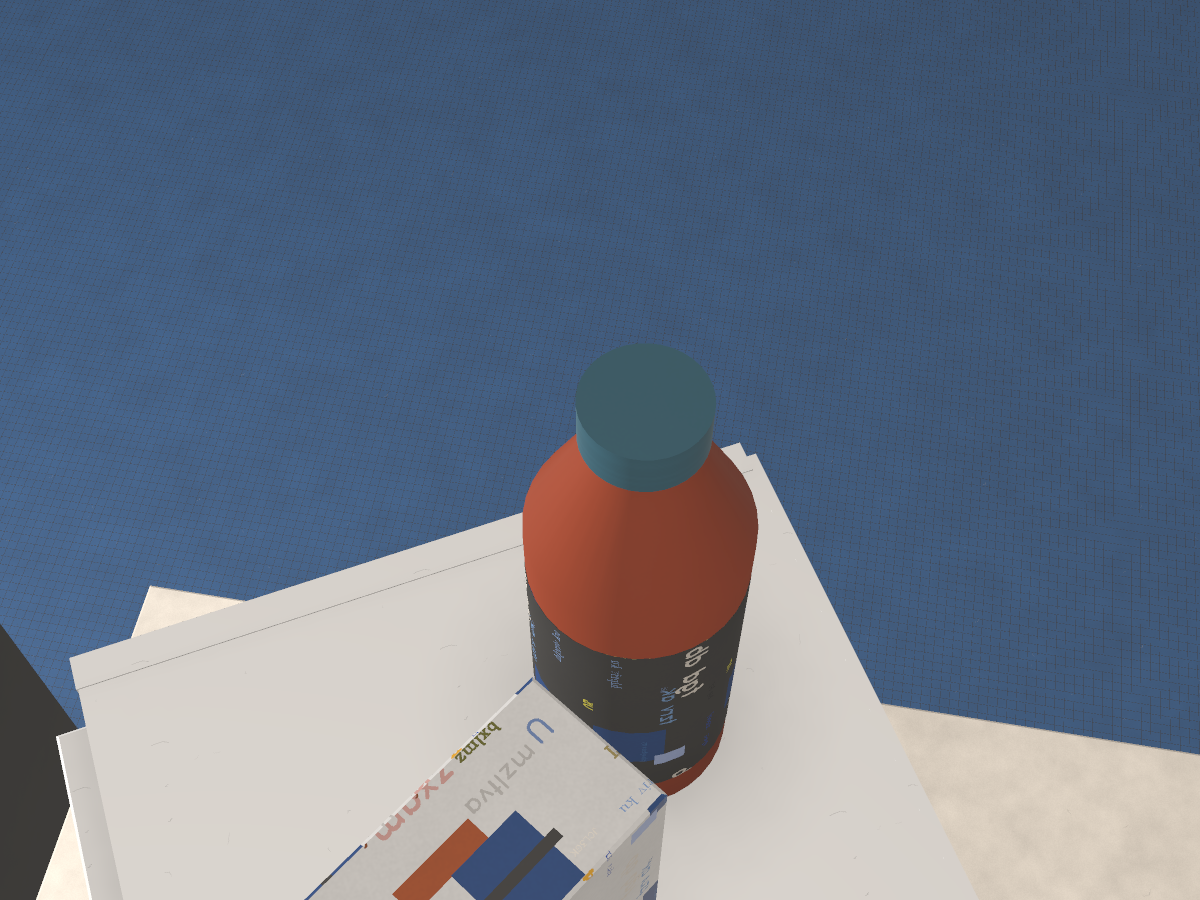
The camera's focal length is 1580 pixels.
The distance of point (515, 285) from the bottle at (641, 563) is about 205 centimetres.
The distance of point (899, 798) from point (326, 815) is about 17 centimetres.
The distance of point (289, 656) from point (511, 587) is about 7 centimetres.
The distance of point (1056, 363) from point (915, 684) is about 57 centimetres.
As far as I can tell, point (899, 798) is 47 centimetres from the camera.
The z-distance from the camera to point (915, 684) is 204 centimetres.
How much farther point (515, 285) is than the bottle at (641, 563) from the camera: 203 centimetres.
In camera coordinates, point (326, 815) has a depth of 47 centimetres.
